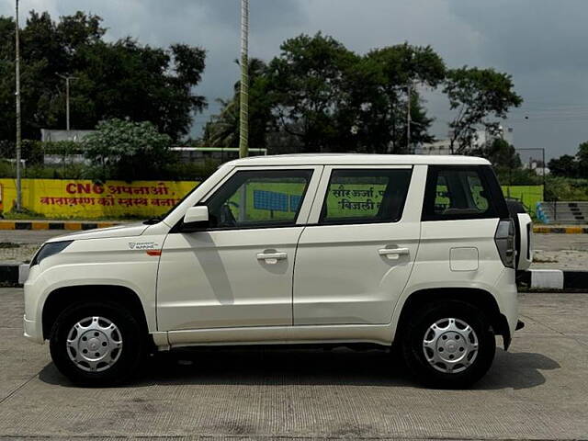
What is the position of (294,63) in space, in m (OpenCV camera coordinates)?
(0.04, -11.97, 56.53)

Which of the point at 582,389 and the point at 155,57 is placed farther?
the point at 155,57

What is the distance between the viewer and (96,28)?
66188mm

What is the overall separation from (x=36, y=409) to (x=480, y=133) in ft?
189

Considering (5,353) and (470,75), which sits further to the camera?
(470,75)

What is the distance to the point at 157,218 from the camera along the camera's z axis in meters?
5.98

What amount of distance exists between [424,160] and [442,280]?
982mm

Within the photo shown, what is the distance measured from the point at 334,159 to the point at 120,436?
2623 millimetres

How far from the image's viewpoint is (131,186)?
30812mm

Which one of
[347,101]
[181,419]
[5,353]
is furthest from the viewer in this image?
[347,101]

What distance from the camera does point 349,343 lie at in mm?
5824

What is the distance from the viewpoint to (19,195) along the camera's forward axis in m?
29.2

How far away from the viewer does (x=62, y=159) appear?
32.2 metres

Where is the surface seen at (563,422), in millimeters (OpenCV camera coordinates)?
(1847, 1381, 5066)

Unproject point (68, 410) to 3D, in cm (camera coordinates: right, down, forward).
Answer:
(-159, 134, 523)

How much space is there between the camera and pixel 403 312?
5781 millimetres

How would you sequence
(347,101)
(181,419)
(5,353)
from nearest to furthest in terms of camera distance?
(181,419) → (5,353) → (347,101)

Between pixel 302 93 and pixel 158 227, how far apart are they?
50977 mm

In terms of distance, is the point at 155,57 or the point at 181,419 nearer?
the point at 181,419

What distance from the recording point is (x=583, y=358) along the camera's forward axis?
693 centimetres

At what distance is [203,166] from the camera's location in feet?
105

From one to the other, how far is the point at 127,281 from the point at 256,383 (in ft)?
4.38

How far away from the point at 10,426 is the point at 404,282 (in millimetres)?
2965
